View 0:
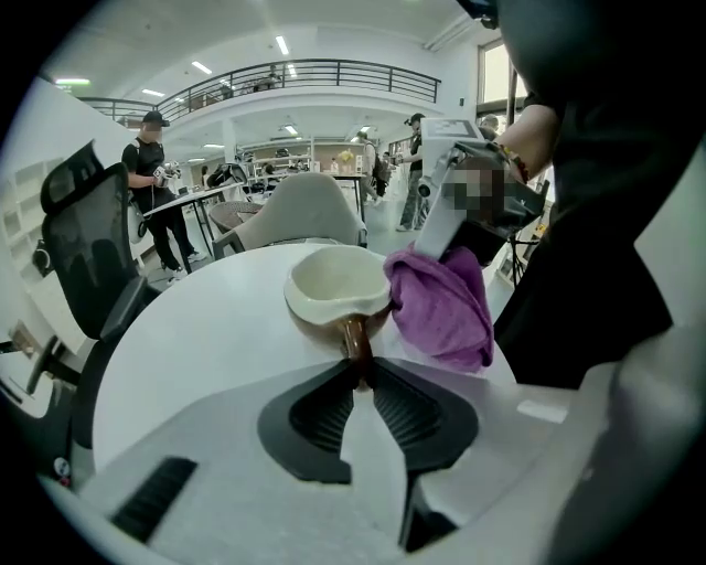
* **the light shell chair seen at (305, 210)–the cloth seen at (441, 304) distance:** 72.8 centimeters
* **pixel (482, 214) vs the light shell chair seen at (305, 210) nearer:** Pixel (482, 214)
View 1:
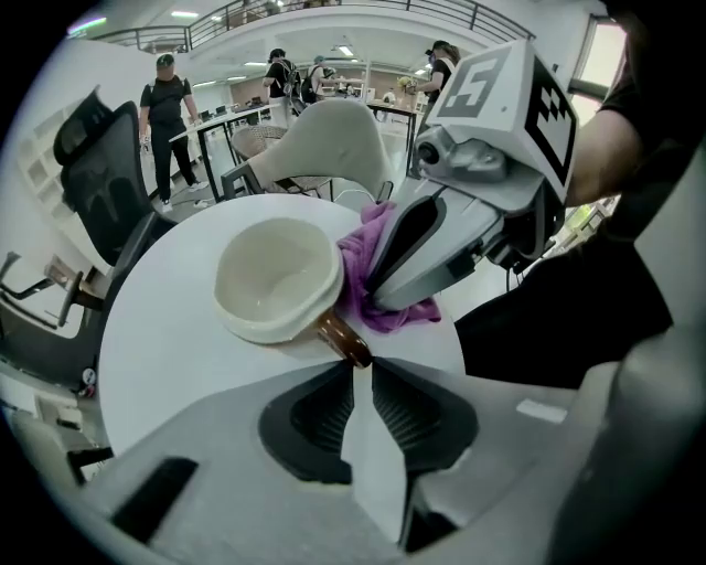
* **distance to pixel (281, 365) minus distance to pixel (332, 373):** 5.0 centimeters
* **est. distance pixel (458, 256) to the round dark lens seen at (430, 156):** 8.0 centimeters
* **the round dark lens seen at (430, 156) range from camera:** 10.1 centimeters
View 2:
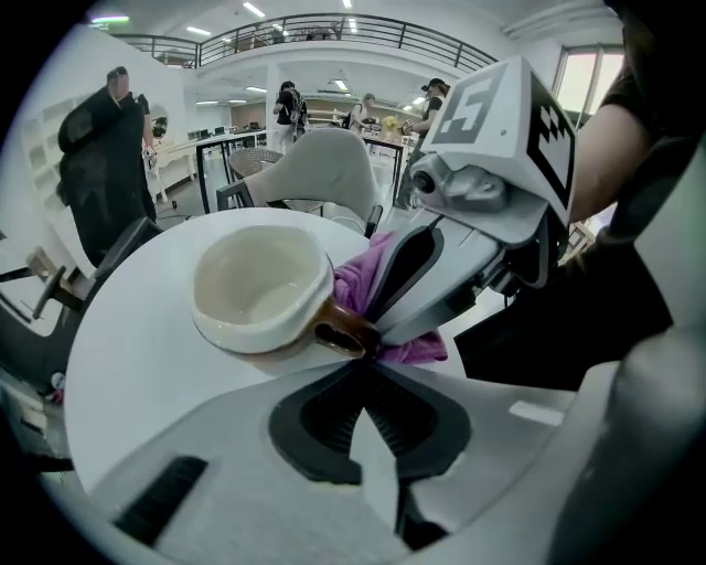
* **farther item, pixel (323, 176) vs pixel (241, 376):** Pixel (323, 176)
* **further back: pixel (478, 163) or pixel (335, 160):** Pixel (335, 160)
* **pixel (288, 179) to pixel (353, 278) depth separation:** 45.6 centimeters
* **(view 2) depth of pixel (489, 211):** 7.6 centimeters
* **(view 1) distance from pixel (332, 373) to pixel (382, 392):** 3.9 centimeters
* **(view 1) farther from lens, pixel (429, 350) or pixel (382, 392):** Pixel (429, 350)
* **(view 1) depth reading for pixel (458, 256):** 8.5 centimeters
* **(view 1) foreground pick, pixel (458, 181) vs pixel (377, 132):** Pixel (458, 181)
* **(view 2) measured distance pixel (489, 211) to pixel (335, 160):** 69.1 centimeters
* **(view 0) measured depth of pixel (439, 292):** 11.6 centimeters
